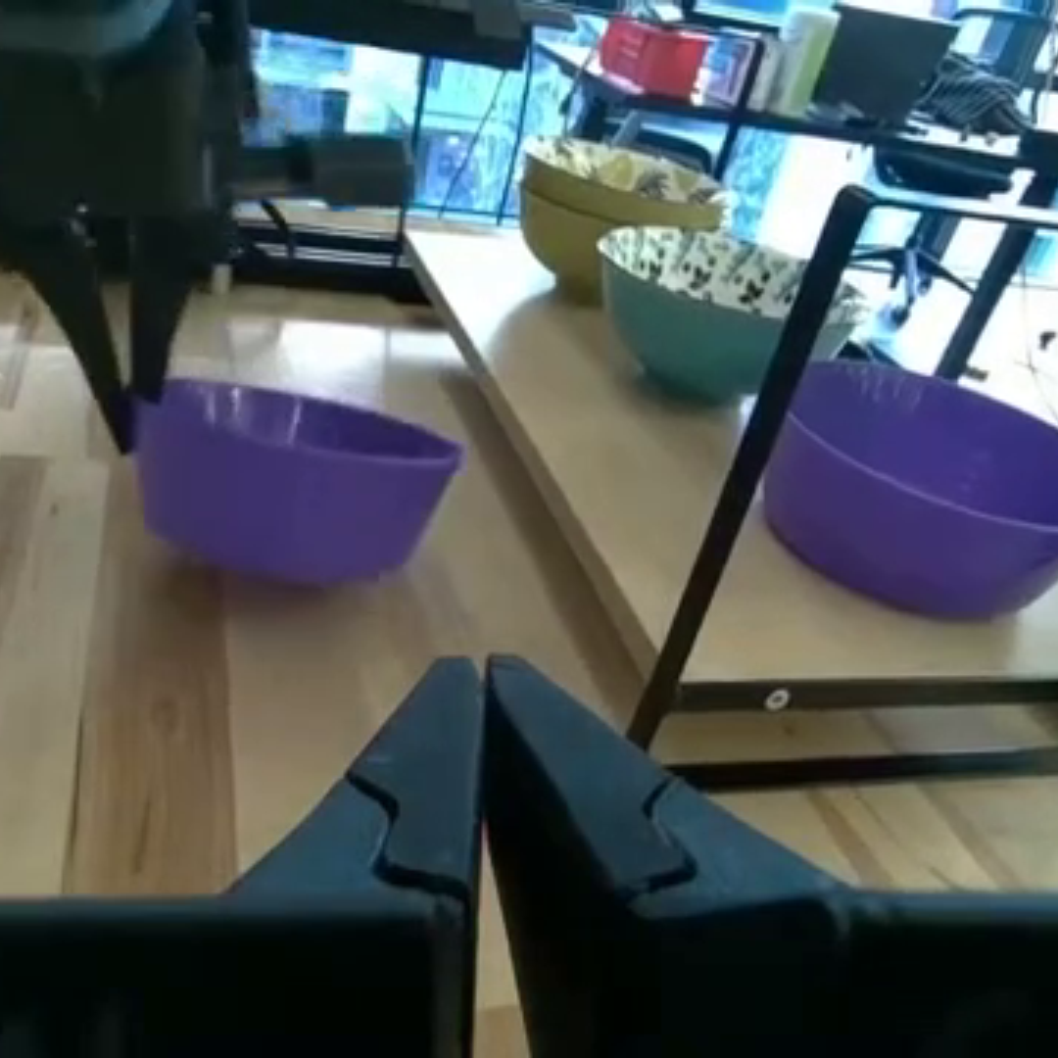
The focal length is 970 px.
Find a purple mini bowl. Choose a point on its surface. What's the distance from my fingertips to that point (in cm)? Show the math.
Where the fingertips would meet: pixel (493, 699), depth ~ 10.9 cm
Purple mini bowl: pixel (292, 483), depth ~ 28.7 cm
Forward = object depth - fingertip depth = 28.7 - 10.9 = 17.8 cm
Right of the fingertips ~ -4.2 cm
Down from the fingertips ~ -3.4 cm
Distance = sqrt(forward**2 + right**2 + down**2) = sqrt(17.8**2 + (-4.2)**2 + (-3.4)**2) = 18.6 cm
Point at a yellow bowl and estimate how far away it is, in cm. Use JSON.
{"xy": [565, 233], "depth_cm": 48.9}
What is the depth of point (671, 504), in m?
0.349
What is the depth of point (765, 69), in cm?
209.0
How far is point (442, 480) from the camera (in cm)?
31.5
